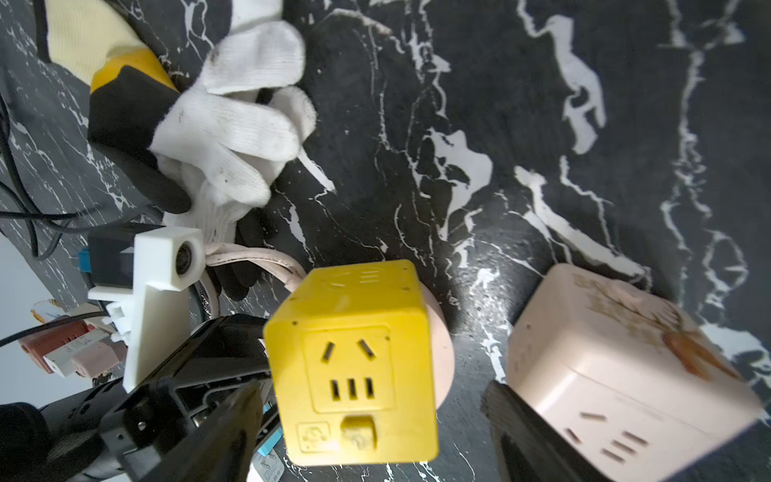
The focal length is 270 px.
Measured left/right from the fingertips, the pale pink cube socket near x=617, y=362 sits 8 centimetres right.
